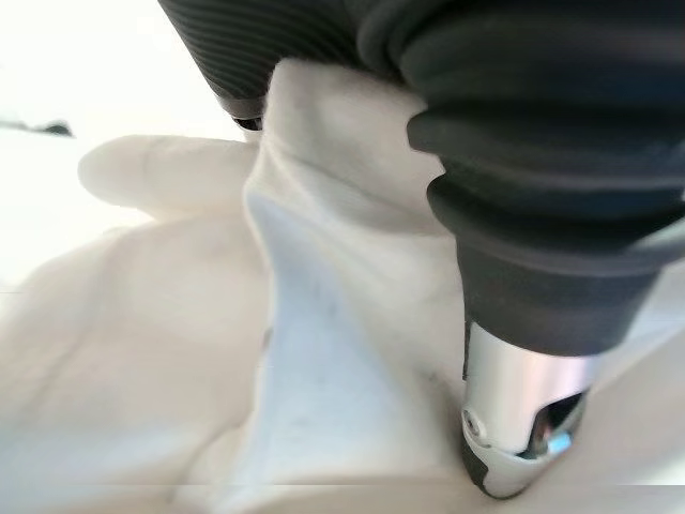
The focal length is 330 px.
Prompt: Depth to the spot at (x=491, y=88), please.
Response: It's 4.1 centimeters away.

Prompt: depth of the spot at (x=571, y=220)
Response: It's roughly 4.4 centimeters from the lens.

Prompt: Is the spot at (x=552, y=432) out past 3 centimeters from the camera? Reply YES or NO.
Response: YES

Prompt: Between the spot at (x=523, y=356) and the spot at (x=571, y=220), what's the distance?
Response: roughly 3.0 centimeters

